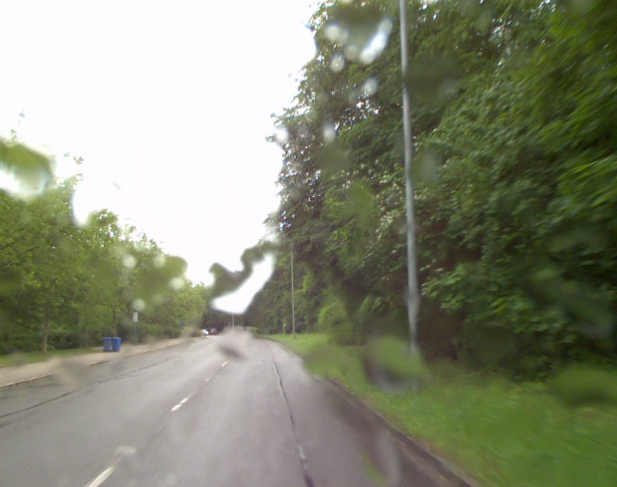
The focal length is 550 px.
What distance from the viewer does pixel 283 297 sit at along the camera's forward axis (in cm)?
7625

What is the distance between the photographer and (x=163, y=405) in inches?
399

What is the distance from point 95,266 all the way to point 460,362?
90.1ft

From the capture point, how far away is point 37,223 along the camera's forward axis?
22.2 metres

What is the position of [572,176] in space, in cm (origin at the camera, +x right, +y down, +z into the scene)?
(329, -78, 749)

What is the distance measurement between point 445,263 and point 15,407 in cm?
955

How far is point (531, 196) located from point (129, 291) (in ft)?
151

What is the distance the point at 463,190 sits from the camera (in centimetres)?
1054

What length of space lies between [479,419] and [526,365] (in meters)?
4.39

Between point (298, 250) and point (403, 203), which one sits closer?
point (403, 203)

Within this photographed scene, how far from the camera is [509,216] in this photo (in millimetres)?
9831

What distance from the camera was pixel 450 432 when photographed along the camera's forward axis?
6.34 metres

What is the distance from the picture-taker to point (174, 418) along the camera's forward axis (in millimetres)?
8422

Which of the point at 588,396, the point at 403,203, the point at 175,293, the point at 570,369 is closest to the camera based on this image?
the point at 588,396

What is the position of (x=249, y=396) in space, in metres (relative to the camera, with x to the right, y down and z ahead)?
(-1.29, 3.25, 11.32)

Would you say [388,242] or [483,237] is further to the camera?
[388,242]

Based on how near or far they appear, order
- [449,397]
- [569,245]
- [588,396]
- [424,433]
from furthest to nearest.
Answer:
[569,245] → [449,397] → [588,396] → [424,433]

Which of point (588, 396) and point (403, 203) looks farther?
point (403, 203)

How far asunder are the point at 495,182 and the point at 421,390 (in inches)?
147

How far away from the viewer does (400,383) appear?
10.7 meters

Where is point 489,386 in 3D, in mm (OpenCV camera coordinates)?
(3112, 2492, 9590)

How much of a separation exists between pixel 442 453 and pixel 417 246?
5.99 m

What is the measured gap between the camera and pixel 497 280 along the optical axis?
9695 millimetres
